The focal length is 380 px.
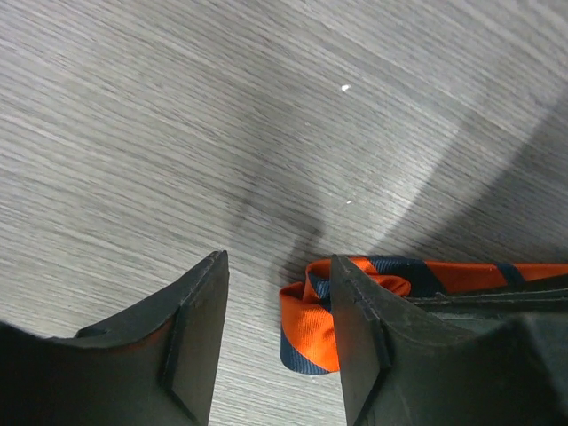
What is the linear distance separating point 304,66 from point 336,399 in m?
0.171

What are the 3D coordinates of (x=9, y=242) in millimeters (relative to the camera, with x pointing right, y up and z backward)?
(-110, -12, -152)

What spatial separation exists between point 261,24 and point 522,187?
0.411 feet

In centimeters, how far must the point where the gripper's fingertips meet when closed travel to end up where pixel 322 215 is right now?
2.7

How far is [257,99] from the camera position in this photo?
137 millimetres

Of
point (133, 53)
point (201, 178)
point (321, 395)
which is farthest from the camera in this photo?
point (321, 395)

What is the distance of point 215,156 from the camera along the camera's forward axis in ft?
0.475

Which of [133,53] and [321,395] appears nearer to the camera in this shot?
[133,53]

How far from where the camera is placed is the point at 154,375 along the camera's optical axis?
0.216 feet

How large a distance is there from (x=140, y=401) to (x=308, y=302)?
0.100 m

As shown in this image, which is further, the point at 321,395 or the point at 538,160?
the point at 321,395

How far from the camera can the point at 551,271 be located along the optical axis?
6.67 inches

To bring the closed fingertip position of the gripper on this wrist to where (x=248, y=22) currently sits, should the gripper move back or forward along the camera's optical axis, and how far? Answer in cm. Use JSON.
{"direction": "back", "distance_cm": 2.2}

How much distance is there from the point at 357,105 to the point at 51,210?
0.124 meters

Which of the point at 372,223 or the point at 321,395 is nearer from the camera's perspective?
the point at 372,223

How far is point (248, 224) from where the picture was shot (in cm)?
15.8

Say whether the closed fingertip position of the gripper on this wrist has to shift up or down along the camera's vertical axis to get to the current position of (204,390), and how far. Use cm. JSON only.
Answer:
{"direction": "down", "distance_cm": 3.1}

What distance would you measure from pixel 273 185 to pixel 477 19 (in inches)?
3.66

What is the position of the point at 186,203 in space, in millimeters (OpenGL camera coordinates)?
(-38, 4, -152)

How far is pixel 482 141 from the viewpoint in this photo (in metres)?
0.152

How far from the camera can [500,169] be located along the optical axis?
0.157 metres

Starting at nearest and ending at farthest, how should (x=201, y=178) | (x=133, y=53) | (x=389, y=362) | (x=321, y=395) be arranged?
(x=389, y=362) → (x=133, y=53) → (x=201, y=178) → (x=321, y=395)

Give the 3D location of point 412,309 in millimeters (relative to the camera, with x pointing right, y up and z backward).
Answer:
(30, -22, -89)

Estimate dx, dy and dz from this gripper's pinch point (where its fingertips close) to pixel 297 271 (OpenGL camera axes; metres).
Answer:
(0.009, -0.007, -0.020)

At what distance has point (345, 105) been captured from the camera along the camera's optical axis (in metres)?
0.141

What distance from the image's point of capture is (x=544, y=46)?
138 mm

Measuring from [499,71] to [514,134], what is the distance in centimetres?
2.7
